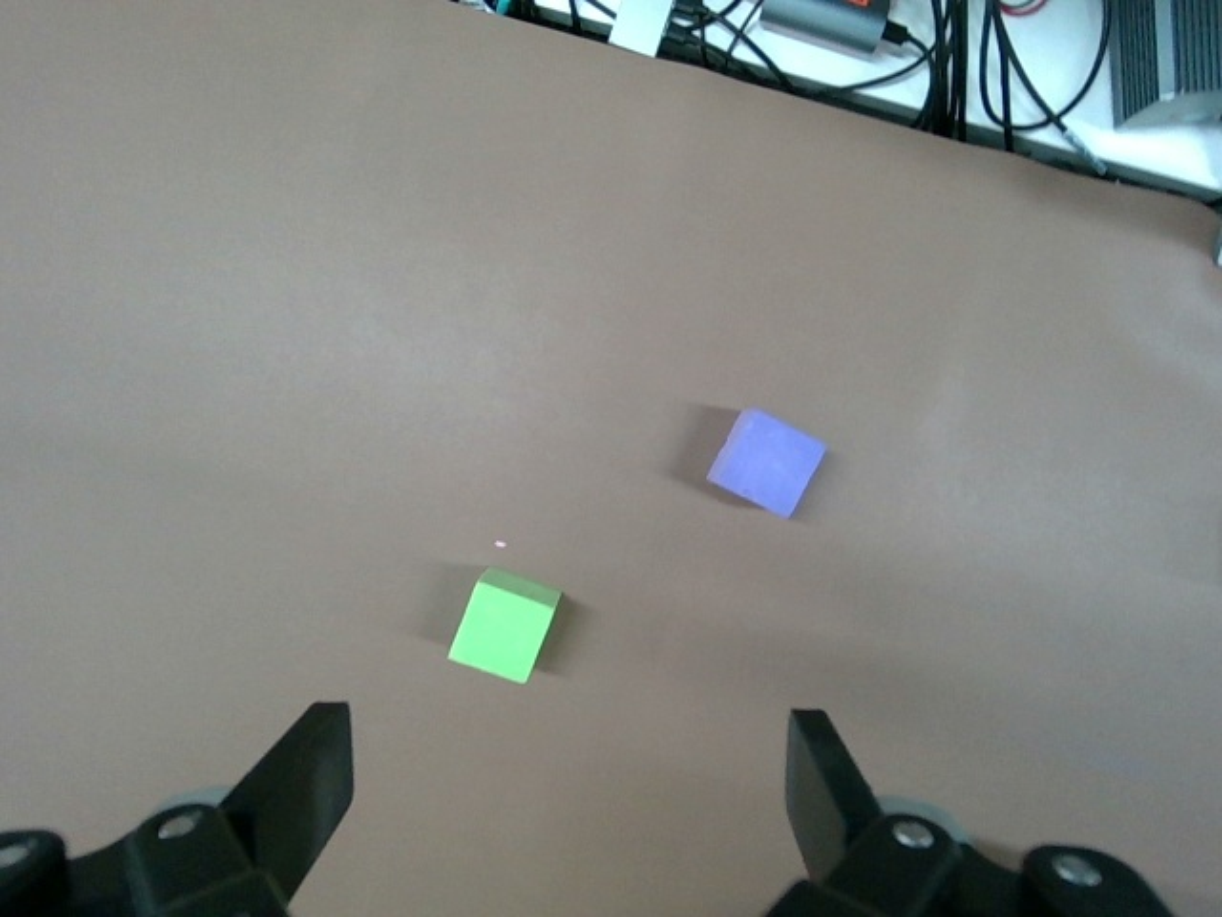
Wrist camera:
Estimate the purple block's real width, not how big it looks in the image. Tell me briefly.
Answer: Around 0.064m across.
